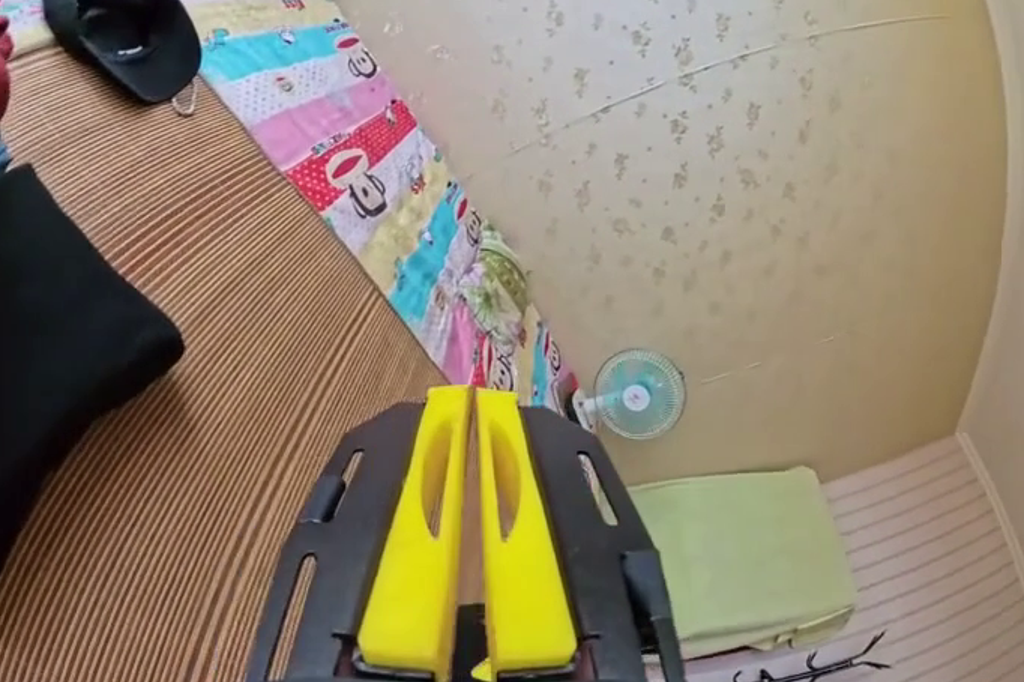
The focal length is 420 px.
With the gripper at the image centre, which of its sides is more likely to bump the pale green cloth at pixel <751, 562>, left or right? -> Right.
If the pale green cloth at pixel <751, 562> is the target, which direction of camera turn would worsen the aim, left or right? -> Left.
